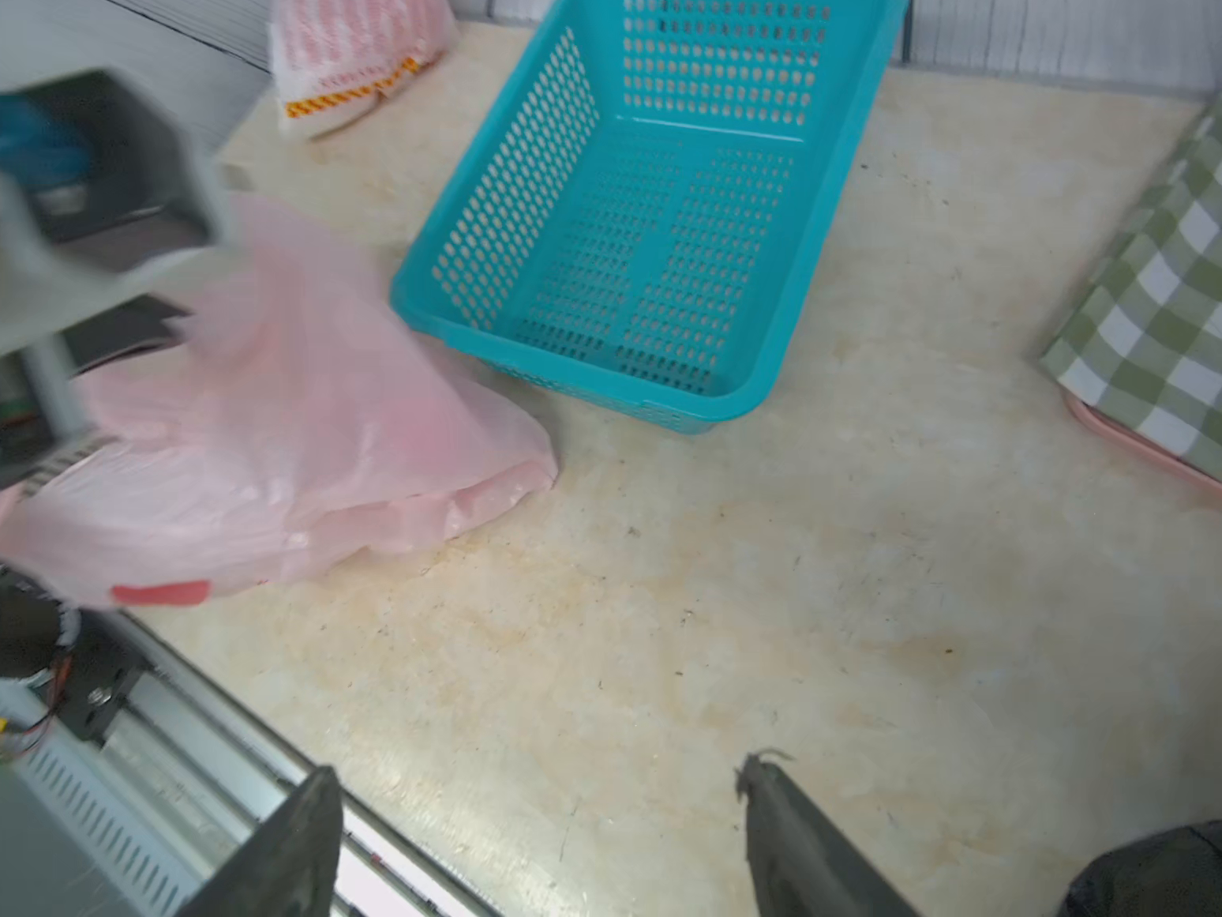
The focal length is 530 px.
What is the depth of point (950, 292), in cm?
37.3
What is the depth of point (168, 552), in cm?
27.6
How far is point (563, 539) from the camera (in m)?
0.380
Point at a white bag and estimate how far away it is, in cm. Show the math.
Pixel: (360, 26)
Opposite edges: (270, 53), (441, 53)
Size in the image = 441 - 270 = 171 px
Actual size ≈ 17.5 cm
Depth = focal length * actual size / size in the image = 530 * 17.5 / 171 = 54.2 cm
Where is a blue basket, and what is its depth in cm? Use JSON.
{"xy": [612, 257], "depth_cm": 44.1}
